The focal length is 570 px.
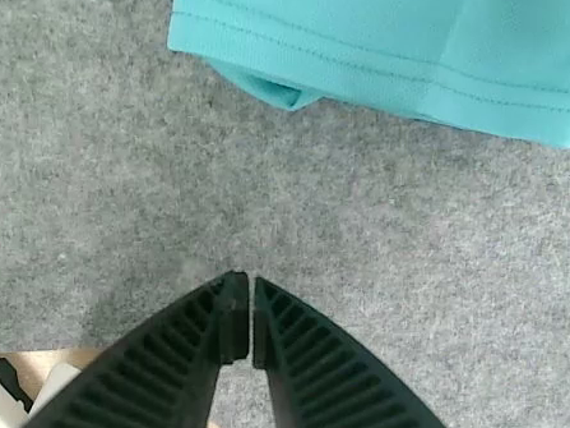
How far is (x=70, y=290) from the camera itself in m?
0.242

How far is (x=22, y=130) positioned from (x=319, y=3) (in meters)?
0.124

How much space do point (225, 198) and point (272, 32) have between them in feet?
0.264

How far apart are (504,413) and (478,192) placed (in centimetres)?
11.5

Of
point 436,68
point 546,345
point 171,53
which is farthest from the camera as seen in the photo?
point 546,345

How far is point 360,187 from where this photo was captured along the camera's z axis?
24.0 cm

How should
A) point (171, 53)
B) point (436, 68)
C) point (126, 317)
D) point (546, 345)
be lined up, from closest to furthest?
point (436, 68)
point (171, 53)
point (126, 317)
point (546, 345)

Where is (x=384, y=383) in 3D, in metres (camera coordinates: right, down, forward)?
(0.017, 0.029, 0.100)

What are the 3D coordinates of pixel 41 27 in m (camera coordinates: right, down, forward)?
(-0.089, -0.068, 0.209)

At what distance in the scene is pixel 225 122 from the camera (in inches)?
8.90

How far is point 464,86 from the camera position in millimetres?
188

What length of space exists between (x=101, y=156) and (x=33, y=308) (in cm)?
7.2

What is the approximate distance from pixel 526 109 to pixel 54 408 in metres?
0.165

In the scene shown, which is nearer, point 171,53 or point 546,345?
point 171,53

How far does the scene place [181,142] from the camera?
0.227 m

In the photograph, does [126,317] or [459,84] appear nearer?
[459,84]

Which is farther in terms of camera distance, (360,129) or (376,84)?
(360,129)

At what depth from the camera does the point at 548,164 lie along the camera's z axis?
245 millimetres

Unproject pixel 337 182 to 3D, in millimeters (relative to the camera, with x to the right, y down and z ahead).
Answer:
(22, -13, 238)

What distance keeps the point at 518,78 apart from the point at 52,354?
21.4cm

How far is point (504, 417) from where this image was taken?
284 millimetres

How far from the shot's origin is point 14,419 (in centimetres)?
24.5

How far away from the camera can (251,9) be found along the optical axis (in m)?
0.172
